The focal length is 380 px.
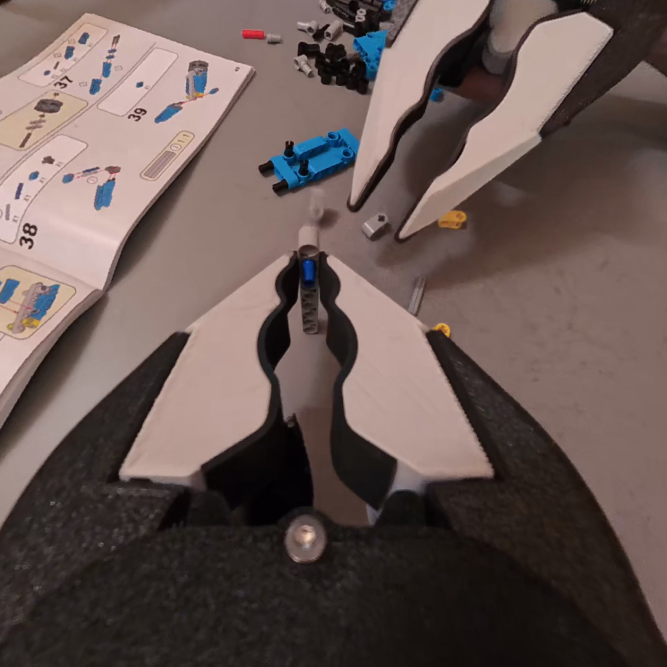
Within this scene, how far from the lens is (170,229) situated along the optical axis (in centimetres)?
19.4

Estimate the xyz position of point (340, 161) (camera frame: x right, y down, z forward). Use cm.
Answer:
(0.3, -10.6, 21.9)

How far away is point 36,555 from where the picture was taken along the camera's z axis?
2.14 inches

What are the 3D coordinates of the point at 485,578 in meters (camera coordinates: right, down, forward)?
(0.019, 0.030, 0.053)

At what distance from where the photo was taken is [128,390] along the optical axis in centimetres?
7.8

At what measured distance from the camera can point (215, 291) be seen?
0.619 feet

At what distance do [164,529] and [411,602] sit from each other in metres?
0.036

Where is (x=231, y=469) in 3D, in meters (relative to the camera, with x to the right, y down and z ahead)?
(-0.018, 0.023, 0.068)

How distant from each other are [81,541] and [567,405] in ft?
0.687

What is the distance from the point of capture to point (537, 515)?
6.4 centimetres

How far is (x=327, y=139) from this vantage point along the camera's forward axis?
22.2 centimetres

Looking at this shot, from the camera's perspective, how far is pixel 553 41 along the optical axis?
133mm

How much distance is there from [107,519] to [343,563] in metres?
0.036

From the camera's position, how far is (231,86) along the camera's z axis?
230 mm

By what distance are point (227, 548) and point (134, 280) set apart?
0.166m

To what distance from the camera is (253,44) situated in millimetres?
251
